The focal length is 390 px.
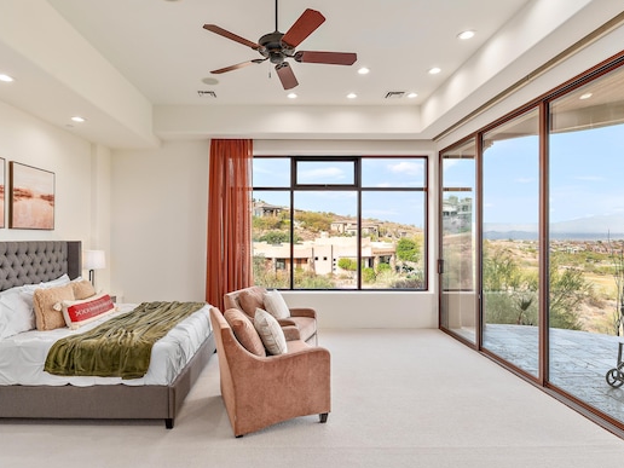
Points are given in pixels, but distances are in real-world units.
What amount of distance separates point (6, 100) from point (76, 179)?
4.80 ft

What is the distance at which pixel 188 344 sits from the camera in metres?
3.26

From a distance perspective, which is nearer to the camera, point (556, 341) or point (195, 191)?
point (556, 341)

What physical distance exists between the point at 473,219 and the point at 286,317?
264 cm

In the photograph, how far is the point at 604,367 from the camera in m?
3.15

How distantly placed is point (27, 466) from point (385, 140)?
17.9 ft

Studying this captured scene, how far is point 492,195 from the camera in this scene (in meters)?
4.62

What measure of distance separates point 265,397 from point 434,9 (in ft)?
10.5

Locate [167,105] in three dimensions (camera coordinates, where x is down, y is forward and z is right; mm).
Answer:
(-1769, 5232, -2000)

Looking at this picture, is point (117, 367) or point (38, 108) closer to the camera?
point (117, 367)

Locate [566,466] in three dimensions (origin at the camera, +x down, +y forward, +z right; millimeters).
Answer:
(1402, 2498, 1528)

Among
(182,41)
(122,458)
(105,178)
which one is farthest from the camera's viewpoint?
(105,178)

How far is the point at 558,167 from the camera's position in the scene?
3.56 meters

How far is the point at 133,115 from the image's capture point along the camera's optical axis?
15.0 ft

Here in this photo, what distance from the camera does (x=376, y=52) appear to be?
151 inches

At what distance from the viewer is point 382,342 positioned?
17.0ft

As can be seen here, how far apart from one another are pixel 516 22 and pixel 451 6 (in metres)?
0.54

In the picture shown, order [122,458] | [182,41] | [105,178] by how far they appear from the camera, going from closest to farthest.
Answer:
[122,458] < [182,41] < [105,178]

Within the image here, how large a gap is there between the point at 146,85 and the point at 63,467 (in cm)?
394

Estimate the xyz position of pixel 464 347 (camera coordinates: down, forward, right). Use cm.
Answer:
(142, 506, 190)

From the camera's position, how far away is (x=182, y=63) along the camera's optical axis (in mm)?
3944

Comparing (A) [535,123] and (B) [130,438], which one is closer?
(B) [130,438]

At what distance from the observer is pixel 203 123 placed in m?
5.28
